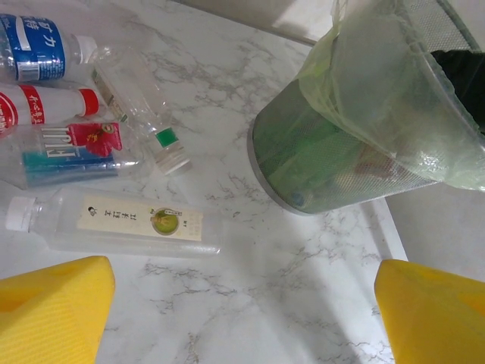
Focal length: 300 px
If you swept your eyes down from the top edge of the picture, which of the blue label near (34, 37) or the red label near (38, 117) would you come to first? the blue label
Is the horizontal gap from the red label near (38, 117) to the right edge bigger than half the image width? yes
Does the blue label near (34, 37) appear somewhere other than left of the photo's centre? no
